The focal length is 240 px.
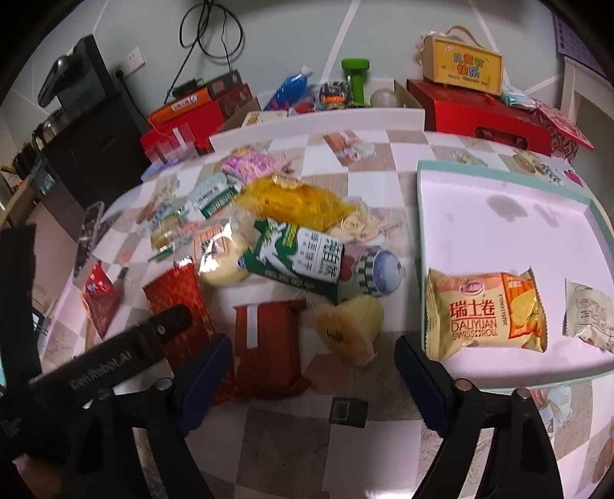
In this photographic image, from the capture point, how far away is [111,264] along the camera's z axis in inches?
11.25

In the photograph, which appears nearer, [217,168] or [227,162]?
[227,162]

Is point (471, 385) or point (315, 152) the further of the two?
point (315, 152)

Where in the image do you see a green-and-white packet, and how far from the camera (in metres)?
[294, 256], 0.173 metres

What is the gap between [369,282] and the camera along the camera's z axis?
18.8 centimetres

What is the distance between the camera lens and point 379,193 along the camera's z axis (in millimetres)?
247

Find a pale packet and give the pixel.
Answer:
(590, 315)

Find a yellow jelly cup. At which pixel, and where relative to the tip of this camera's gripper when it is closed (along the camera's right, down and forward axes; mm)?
(349, 329), offset (21, -2, 5)

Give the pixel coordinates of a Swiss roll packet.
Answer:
(487, 311)

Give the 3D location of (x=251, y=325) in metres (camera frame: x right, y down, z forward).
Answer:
(-0.041, 0.037, 0.156)

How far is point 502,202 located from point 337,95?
47.3 cm

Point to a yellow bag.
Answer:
[294, 203]

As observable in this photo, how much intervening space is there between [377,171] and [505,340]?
23.5 cm

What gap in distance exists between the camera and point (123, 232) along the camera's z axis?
1.070ft

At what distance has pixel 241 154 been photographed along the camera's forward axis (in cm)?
28.6

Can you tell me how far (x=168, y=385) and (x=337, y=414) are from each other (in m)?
0.113

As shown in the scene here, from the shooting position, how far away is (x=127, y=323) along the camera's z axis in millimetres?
213

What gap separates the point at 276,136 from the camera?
1.226 ft

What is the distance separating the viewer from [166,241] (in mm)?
252

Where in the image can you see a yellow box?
[464,63]

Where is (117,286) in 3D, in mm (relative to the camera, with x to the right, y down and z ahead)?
(-276, 22, 253)

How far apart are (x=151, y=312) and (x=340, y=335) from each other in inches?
8.22

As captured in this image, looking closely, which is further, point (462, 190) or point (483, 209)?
point (462, 190)
